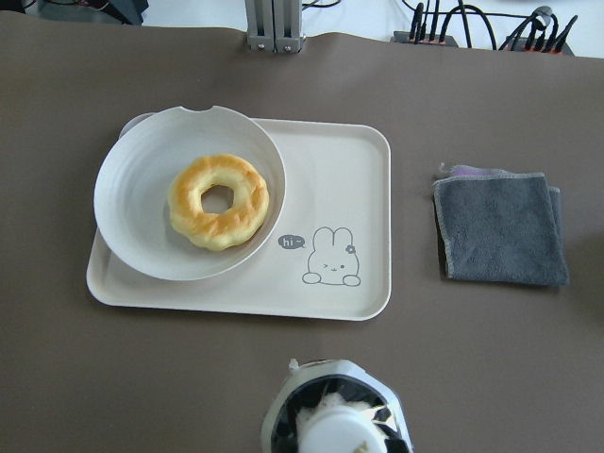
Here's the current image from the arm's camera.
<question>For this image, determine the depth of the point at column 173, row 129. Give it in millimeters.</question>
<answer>I'd estimate 495 mm.</answer>
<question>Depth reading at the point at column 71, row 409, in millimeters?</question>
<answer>407 mm, roughly.</answer>
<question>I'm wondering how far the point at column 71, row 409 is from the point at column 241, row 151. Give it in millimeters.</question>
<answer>roughly 307 mm</answer>
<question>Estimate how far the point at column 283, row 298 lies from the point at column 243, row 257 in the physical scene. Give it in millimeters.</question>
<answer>Close to 59 mm.</answer>
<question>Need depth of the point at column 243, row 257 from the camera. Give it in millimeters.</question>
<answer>Around 439 mm.</answer>
